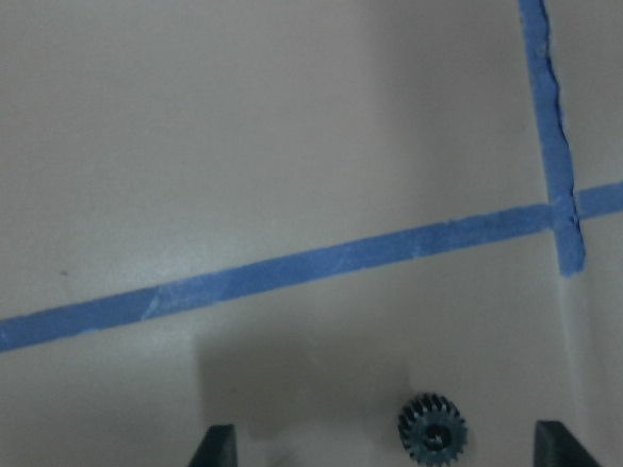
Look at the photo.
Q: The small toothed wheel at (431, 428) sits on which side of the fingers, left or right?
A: right
